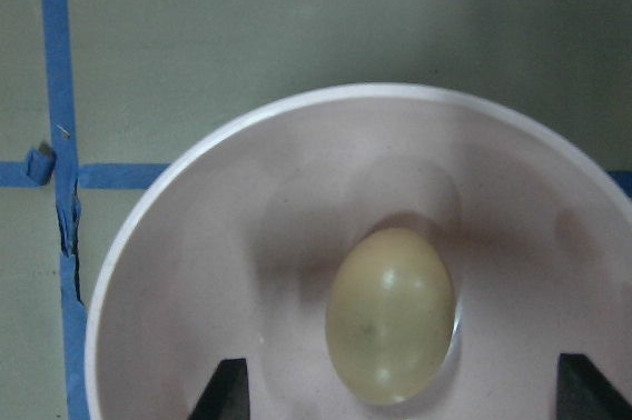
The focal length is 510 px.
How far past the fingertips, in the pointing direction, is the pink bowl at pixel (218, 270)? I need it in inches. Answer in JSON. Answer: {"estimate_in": 0.6}
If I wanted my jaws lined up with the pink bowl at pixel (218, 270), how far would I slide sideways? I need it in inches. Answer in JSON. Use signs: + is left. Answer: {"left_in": 2.3}
